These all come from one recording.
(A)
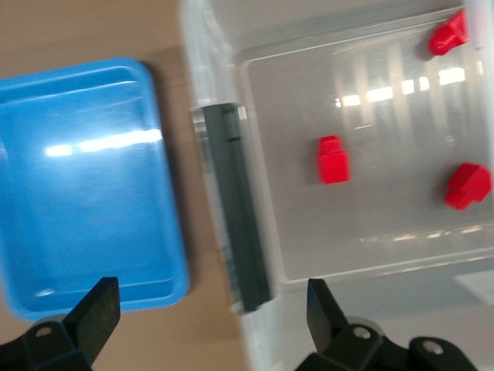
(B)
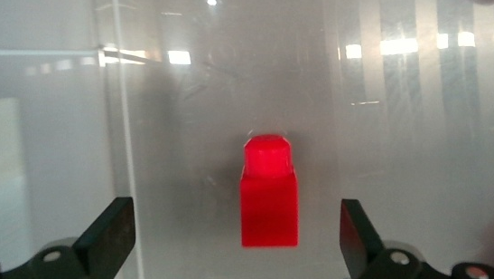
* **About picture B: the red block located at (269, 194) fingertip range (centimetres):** 2.5
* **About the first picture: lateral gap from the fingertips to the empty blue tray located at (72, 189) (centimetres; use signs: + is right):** -21.7
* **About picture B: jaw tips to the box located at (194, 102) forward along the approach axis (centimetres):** 6.3
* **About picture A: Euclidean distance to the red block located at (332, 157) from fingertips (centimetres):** 26.9
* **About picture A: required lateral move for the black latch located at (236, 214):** right
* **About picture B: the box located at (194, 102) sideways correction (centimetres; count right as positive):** -3.1
